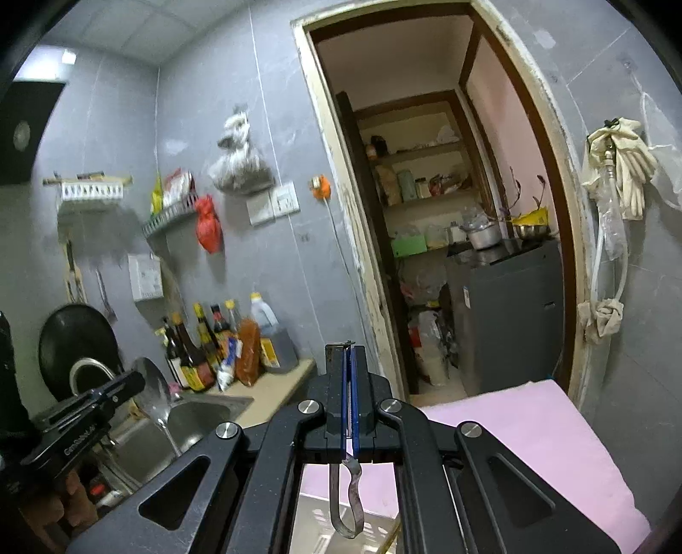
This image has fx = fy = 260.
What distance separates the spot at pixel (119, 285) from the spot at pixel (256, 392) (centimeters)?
roughly 61.2 centimeters
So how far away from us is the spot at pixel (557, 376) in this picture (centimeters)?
roughly 82.9 centimeters
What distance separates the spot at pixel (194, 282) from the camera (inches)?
roughly 35.2 inches
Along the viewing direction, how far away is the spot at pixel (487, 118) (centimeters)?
roughly 124.5 centimeters
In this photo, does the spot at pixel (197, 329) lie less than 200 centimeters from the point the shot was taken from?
yep
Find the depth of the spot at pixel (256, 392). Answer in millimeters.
roughly 673 millimeters
